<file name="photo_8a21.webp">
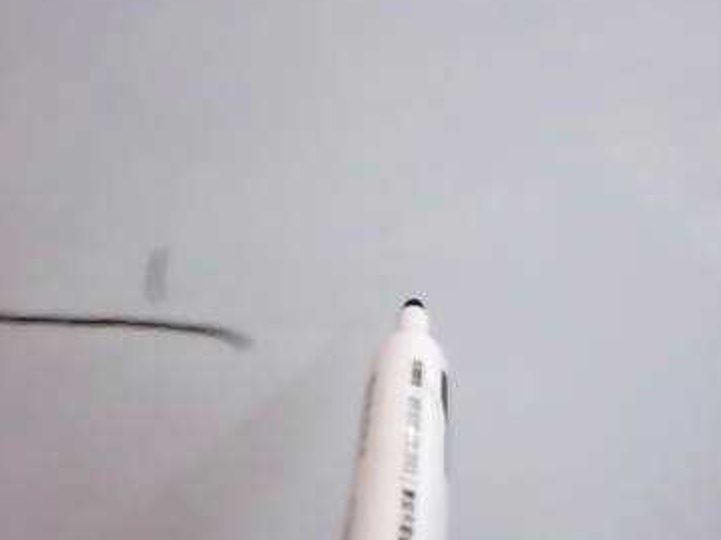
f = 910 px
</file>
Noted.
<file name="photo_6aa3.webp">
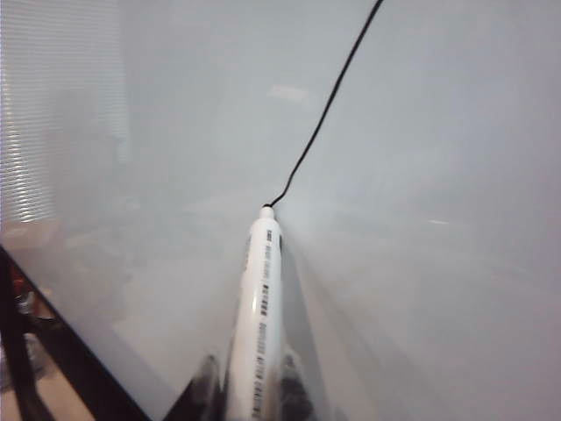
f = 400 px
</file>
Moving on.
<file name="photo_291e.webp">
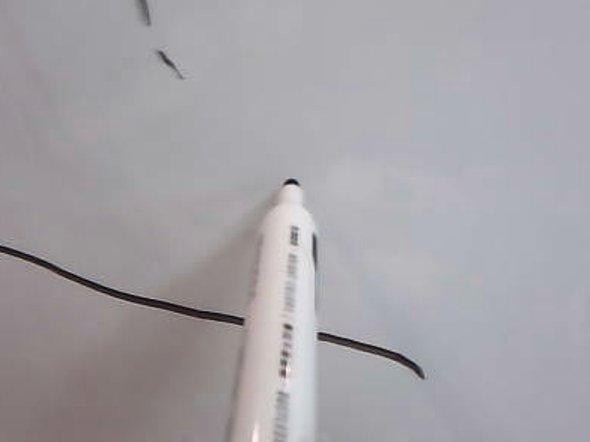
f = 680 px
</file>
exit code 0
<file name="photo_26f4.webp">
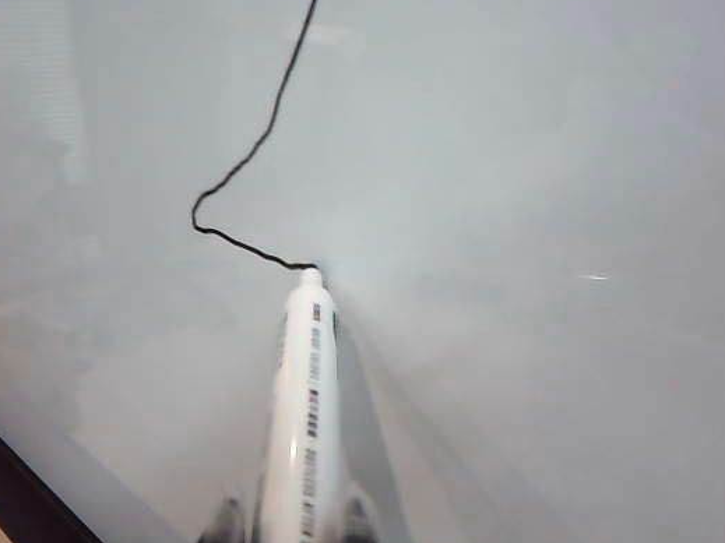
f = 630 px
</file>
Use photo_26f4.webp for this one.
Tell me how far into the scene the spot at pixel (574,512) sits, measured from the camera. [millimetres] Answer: ~158 mm.
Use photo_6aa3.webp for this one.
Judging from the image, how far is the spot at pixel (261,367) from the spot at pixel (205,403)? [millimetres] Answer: ~21 mm.
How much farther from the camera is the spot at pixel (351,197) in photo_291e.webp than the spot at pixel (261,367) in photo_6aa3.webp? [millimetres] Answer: 100 mm.
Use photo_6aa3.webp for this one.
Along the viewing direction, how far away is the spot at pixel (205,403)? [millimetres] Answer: ~79 mm.
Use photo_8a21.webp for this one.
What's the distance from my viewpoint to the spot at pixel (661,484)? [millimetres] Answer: ~270 mm.
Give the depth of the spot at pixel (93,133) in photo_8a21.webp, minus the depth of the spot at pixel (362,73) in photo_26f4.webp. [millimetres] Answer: 114 mm.
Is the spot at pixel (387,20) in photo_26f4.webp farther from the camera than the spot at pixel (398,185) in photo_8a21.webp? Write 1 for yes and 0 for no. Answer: 0
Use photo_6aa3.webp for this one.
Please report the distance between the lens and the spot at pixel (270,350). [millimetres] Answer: ~104 mm.
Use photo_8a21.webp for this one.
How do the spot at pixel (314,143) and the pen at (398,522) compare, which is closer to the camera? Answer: The pen at (398,522).
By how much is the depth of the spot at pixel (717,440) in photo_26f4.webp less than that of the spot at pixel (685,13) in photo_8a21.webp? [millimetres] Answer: 110 mm.
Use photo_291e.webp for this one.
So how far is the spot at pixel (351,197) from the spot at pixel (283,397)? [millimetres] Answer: ~95 mm.
